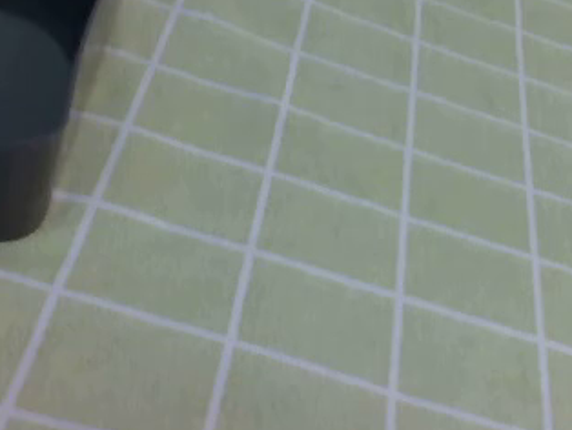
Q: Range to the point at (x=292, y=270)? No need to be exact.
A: About 0.33 m
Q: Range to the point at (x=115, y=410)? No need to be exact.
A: About 0.28 m
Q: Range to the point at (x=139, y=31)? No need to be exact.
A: About 0.39 m
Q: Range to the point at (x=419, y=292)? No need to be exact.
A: About 0.34 m
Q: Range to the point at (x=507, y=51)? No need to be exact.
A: About 0.47 m
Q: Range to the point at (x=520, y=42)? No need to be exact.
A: About 0.48 m
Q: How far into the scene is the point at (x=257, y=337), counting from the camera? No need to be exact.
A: About 0.31 m
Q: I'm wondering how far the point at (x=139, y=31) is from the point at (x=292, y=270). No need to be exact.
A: About 0.11 m
